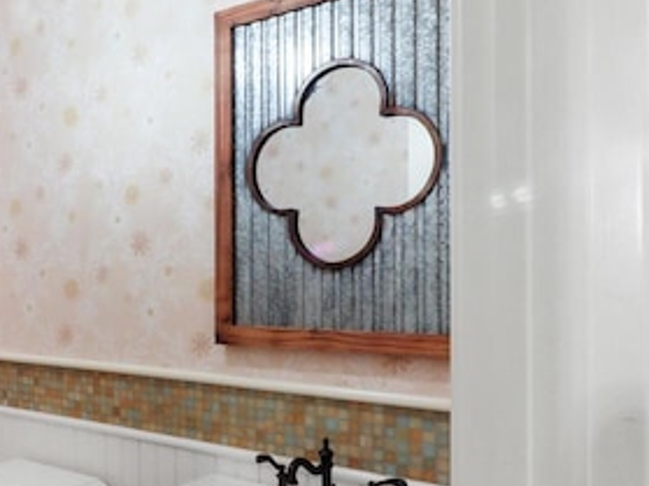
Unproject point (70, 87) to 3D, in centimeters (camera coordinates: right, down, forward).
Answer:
(-75, -46, 198)

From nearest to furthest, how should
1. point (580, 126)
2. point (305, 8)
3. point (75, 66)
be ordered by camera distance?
point (580, 126) → point (305, 8) → point (75, 66)

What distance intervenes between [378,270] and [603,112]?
0.95 metres

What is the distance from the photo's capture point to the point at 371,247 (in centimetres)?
154

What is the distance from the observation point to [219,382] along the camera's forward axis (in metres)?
1.68

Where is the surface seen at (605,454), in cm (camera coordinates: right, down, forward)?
(21, 17, 59)

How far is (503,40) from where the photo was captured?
593 mm

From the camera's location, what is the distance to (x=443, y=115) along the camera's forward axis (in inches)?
58.4

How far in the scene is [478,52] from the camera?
1.98 feet

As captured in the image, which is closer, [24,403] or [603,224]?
[603,224]

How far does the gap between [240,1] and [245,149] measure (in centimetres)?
37

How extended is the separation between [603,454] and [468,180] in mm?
237

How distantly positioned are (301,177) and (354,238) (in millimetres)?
194

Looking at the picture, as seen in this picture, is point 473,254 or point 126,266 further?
point 126,266

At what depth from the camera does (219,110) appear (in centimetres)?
172

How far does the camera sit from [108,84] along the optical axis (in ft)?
6.26

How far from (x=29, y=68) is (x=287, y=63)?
93cm

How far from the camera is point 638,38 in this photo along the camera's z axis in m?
0.63

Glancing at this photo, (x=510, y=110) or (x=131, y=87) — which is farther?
(x=131, y=87)

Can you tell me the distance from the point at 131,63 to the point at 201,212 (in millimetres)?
484

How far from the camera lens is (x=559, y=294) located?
574 millimetres

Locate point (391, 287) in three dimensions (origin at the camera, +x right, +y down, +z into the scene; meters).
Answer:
(0.13, 0.10, 1.52)

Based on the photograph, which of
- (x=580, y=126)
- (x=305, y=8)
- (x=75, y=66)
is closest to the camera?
(x=580, y=126)
